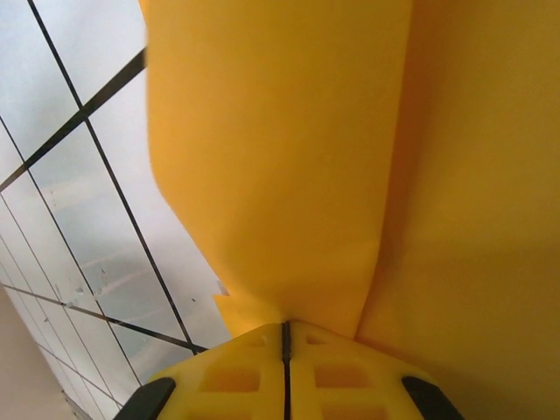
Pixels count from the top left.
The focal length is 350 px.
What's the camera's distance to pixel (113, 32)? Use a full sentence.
Seen from the camera, pixel (113, 32) lies at a depth of 92 mm.
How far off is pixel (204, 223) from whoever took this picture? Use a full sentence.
The photo places pixel (204, 223) at a depth of 99 mm.
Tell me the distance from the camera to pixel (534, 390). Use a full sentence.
In this image, the depth of pixel (534, 390) is roughly 62 mm.
